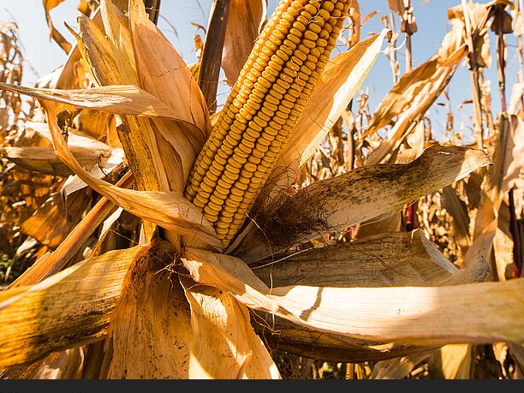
From the look of it, the dried corn leaf at [367, 264] is 27.8 centimetres from the camera.
From the look of it, the spot at [401, 333] is 17.2 centimetres from the camera.
The distance from the camera to the corn cob at [275, 87] is 25.2 centimetres.
The curled dry leaf at [366, 195] has a depth from the camera of 29.4 centimetres.
